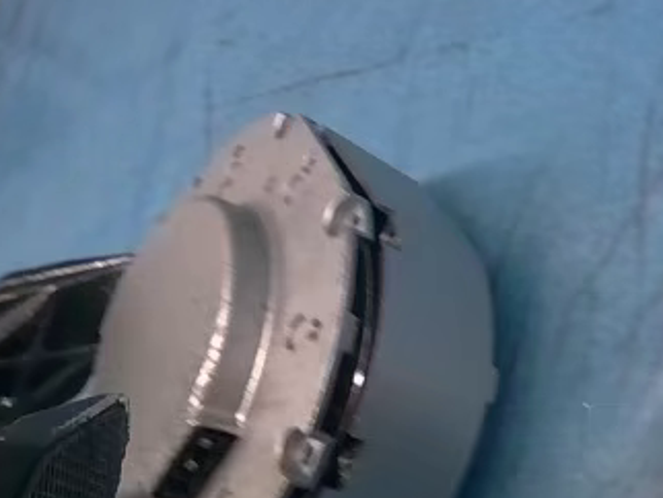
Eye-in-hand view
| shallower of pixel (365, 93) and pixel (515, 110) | Pixel (515, 110) |
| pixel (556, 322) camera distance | 5.5 inches |
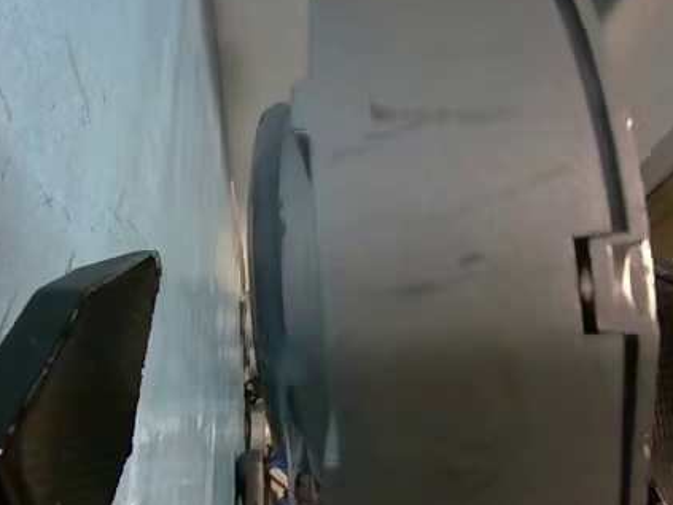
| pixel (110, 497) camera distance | 3.4 inches |
